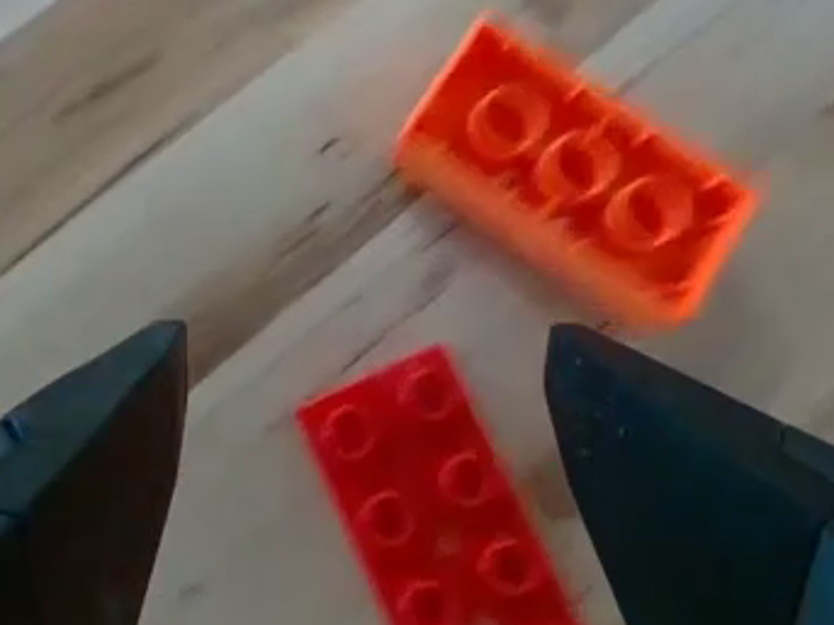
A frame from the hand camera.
Scanning sideways across the image, starting from which edge, left or right, would the orange-red block at pixel <613, 207> turn up sooner?
A. right
B. left
A
If a robot told to pick up whichever of the orange-red block at pixel <613, 207> or the red block at pixel <453, 555> is on the right grabbed the wrong one, which did it grab?
A. the orange-red block
B. the red block
B
